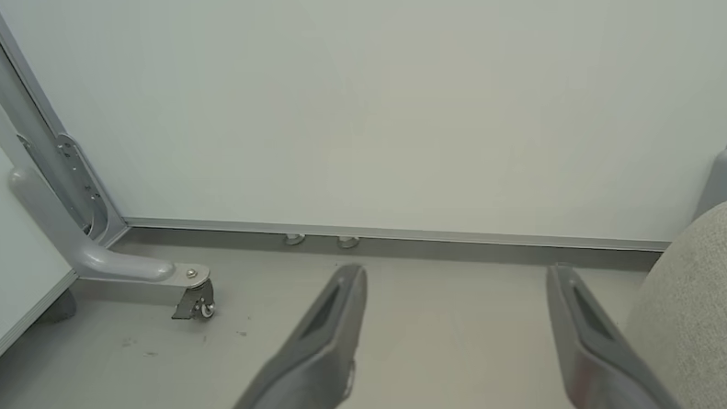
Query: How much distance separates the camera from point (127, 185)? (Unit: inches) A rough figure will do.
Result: 32 inches
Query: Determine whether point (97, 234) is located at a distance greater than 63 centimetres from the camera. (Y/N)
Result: Y
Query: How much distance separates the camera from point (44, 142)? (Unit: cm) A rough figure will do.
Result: 76 centimetres
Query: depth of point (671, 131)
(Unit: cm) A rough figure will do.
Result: 52 centimetres
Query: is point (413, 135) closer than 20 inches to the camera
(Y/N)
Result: N
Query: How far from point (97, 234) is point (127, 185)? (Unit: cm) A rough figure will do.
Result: 10 centimetres
